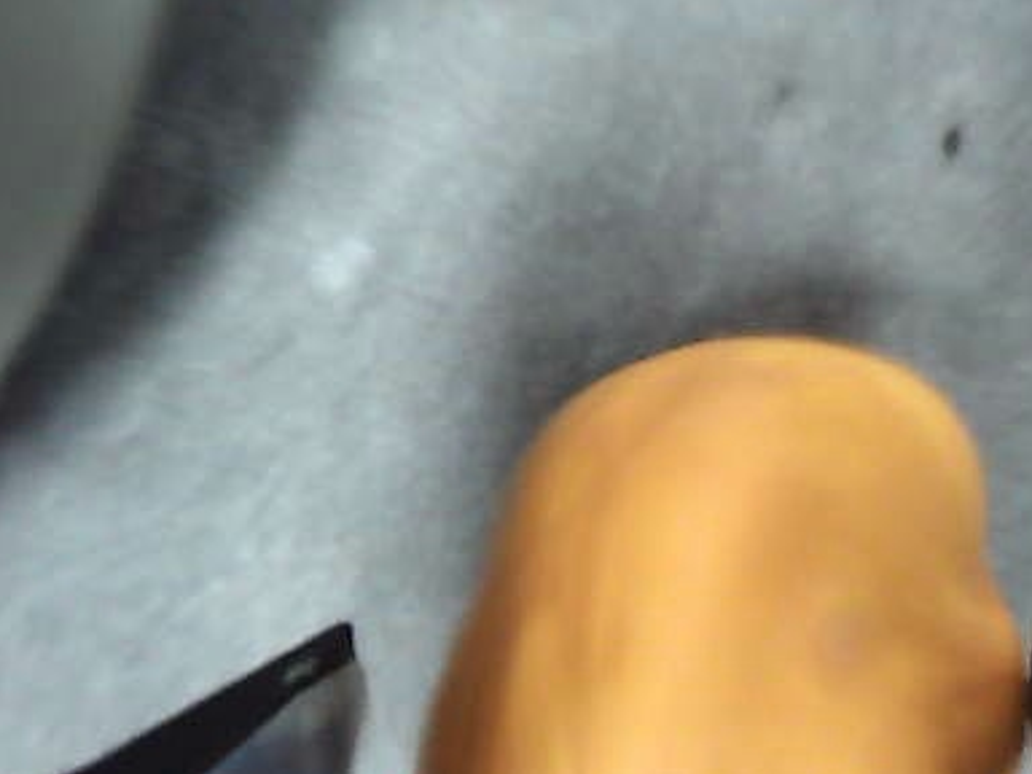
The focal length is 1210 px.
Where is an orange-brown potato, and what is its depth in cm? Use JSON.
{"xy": [726, 726], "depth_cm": 11.0}
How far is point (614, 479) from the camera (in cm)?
12.6
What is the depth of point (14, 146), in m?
0.128
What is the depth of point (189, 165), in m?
0.174
